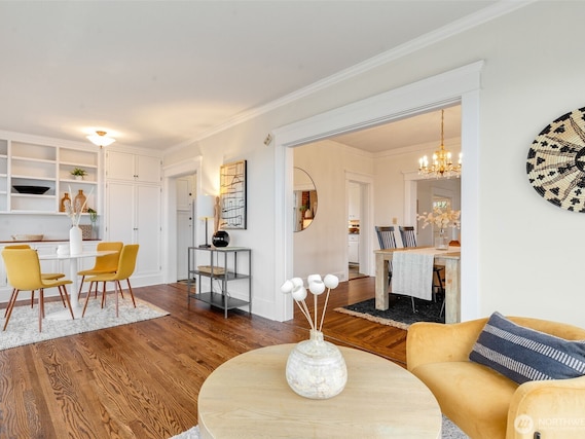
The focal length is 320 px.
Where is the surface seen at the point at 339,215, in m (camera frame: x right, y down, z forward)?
(0.90, -0.08, 6.19)

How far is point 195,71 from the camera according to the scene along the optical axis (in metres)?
2.93

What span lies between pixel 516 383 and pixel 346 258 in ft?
15.8

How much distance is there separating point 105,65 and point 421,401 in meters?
3.35

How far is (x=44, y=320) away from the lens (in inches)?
142

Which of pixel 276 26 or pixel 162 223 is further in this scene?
pixel 162 223

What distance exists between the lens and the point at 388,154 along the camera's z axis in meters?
6.58

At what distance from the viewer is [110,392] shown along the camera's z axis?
2.13 m

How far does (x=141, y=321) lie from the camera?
12.1 feet

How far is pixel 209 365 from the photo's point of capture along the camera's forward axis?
2.56 metres

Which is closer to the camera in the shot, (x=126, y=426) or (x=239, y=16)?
(x=126, y=426)

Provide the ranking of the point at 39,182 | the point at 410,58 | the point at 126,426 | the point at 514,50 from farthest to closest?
the point at 39,182, the point at 410,58, the point at 514,50, the point at 126,426

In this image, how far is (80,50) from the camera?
2.53 m

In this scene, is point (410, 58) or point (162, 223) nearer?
point (410, 58)

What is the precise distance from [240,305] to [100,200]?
133 inches

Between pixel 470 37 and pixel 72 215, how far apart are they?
4501 mm

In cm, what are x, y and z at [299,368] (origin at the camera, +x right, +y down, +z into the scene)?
(3, 56, 121)

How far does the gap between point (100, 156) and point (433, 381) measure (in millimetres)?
5928

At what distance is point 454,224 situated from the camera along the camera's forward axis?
4.63 metres

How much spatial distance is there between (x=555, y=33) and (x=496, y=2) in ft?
1.35

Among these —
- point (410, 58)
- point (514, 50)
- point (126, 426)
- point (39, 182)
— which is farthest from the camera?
point (39, 182)

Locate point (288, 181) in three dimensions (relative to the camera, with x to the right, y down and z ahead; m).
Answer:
(-0.05, -0.45, 3.76)

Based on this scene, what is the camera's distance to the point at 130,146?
559 cm
